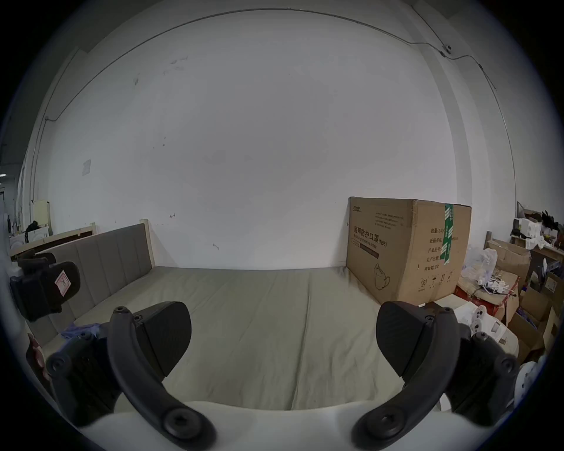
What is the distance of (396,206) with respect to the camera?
0.597 meters

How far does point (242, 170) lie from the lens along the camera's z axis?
1.026 metres

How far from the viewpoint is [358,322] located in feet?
1.807

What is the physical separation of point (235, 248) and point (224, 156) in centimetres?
62.0

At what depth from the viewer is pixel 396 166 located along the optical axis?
1.052 metres

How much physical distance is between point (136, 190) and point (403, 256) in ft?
5.823

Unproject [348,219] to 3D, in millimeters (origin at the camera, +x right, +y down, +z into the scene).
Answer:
(464, -42, 1110)

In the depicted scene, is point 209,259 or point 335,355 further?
point 209,259

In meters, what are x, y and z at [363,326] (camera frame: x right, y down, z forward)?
(0.317, 0.393, 0.525)

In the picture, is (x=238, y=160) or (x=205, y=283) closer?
(x=205, y=283)

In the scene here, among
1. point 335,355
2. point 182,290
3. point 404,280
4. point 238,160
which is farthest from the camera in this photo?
point 238,160

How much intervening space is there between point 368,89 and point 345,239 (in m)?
1.236

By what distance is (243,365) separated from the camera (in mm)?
378

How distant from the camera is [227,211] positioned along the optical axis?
1.063m

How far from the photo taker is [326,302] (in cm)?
71.2

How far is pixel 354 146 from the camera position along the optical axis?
1.021 meters

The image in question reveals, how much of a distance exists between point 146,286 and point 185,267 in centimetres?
35.8

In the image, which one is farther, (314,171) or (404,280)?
(314,171)

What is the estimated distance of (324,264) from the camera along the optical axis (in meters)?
1.152

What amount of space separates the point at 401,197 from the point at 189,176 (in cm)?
160.0

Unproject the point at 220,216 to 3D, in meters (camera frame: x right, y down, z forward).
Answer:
(-0.413, -0.064, 1.067)

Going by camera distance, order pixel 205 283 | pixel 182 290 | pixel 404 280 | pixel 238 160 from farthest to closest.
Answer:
pixel 238 160 → pixel 205 283 → pixel 182 290 → pixel 404 280

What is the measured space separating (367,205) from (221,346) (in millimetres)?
949
